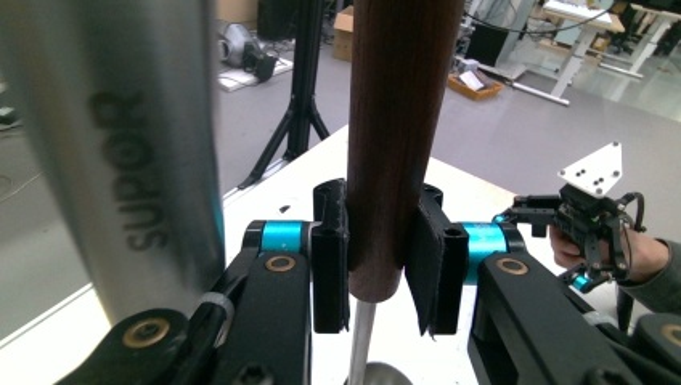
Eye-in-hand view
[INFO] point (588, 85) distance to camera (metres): 3.72
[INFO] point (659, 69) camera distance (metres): 4.79
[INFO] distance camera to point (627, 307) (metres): 0.52
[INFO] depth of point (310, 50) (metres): 1.42
